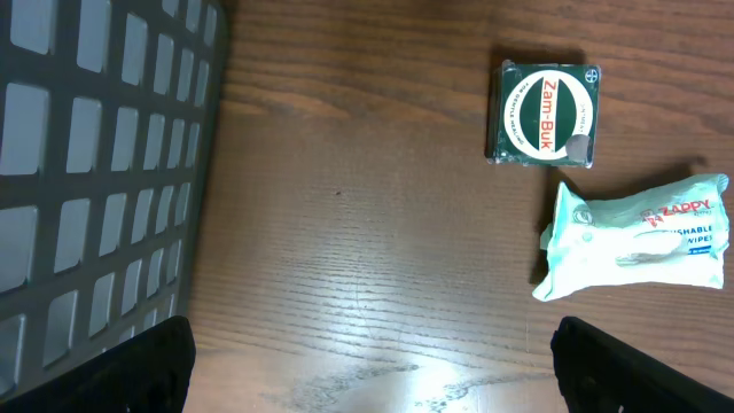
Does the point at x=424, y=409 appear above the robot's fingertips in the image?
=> no
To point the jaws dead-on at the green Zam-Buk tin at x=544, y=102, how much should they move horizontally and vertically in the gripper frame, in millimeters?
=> right by 110 mm / up by 29 mm
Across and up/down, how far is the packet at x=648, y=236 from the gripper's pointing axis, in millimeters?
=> right by 171 mm / down by 43 mm
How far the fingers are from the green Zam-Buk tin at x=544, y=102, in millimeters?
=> 202 mm
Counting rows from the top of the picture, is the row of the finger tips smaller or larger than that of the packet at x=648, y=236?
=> larger
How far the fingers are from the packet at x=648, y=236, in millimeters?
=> 215 mm
